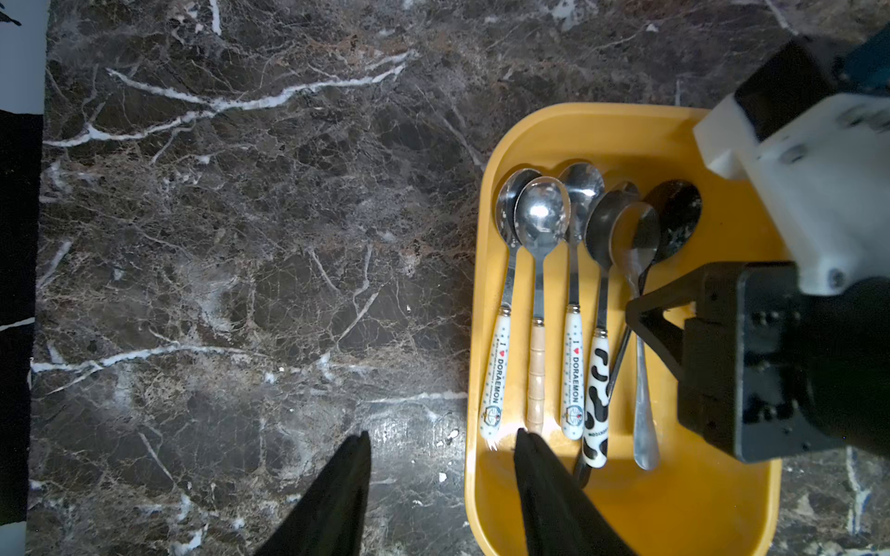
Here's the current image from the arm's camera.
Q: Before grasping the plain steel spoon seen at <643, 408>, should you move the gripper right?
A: yes
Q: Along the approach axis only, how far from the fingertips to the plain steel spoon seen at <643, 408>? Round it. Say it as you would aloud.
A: ten centimetres
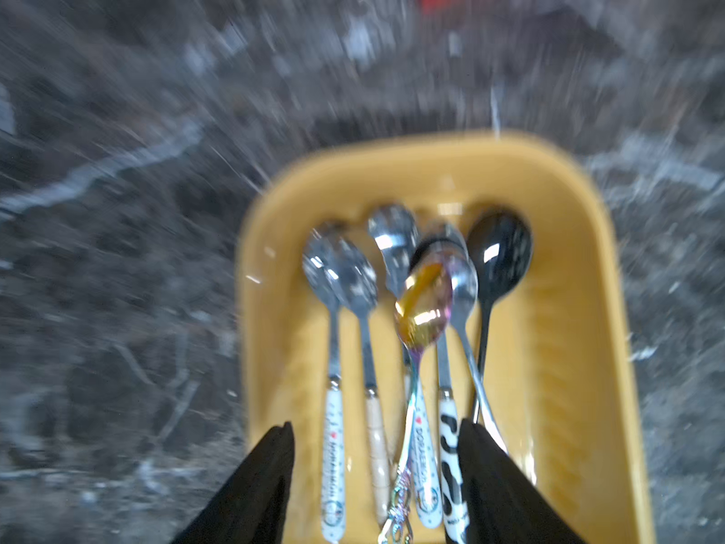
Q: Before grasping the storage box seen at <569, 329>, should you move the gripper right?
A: yes
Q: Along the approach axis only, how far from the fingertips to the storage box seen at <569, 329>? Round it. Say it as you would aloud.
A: six centimetres
